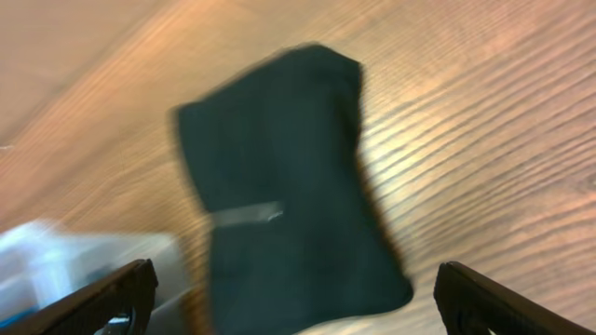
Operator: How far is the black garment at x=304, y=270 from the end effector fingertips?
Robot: approx. 0.135 m
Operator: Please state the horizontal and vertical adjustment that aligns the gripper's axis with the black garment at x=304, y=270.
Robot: right by 0.007 m / down by 0.091 m
